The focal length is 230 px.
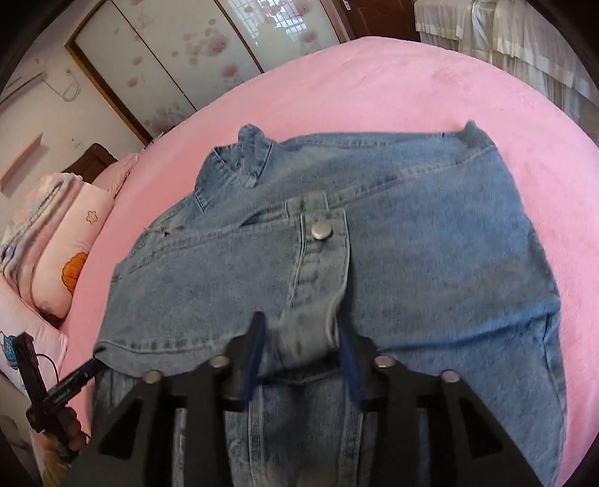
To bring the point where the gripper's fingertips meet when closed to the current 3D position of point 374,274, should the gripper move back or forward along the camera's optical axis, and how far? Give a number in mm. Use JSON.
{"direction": "forward", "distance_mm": 25}

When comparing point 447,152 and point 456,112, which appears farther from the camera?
point 456,112

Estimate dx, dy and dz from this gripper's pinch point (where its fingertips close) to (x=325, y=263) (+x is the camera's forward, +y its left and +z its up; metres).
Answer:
(0.043, -0.018, 0.032)

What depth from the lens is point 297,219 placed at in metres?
0.214

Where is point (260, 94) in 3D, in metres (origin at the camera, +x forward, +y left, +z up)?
(0.630, 0.134, 0.558)

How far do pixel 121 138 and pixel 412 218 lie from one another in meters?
2.565

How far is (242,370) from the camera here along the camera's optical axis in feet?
0.260

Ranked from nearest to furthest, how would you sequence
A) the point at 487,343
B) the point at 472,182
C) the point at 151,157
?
the point at 487,343 < the point at 472,182 < the point at 151,157

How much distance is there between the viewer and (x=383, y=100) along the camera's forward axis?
29.3cm

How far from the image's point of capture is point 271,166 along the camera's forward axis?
285mm

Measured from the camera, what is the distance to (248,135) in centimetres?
32.2

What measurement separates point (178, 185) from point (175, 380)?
1.593 feet

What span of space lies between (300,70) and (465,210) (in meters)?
0.868

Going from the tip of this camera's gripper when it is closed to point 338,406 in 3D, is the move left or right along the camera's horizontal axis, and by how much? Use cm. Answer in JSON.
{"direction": "right", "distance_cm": 2.2}

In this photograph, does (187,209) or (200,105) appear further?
(200,105)

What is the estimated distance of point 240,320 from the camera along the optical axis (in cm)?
17.7

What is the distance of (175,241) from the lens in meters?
0.279

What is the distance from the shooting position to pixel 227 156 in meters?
0.358

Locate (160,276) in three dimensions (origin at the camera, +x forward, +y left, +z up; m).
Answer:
(0.255, 0.179, -0.023)

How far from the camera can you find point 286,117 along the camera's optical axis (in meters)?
0.391

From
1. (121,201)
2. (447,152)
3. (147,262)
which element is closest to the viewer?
(447,152)

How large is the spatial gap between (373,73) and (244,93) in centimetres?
62.4

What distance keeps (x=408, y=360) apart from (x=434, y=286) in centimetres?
5.1

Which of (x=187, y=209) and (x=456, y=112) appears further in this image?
(x=187, y=209)

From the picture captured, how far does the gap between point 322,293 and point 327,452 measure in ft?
0.350

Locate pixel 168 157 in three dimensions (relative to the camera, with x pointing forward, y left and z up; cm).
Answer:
(69.4, 49.3, 37.7)

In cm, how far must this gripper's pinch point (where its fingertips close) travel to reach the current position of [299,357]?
2.5
